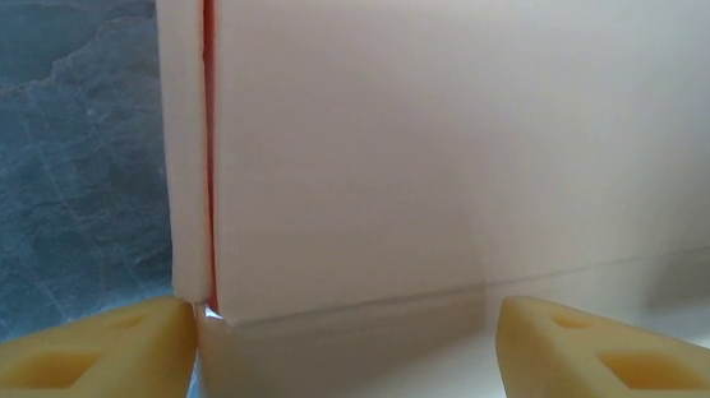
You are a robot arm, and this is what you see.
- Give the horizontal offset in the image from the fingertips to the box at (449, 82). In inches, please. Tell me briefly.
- Should be 0.7 inches right.
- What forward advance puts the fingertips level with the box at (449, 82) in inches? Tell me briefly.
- 0.6 inches or so.
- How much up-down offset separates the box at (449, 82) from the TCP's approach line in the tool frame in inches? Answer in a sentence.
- The box at (449, 82) is 1.6 inches up.
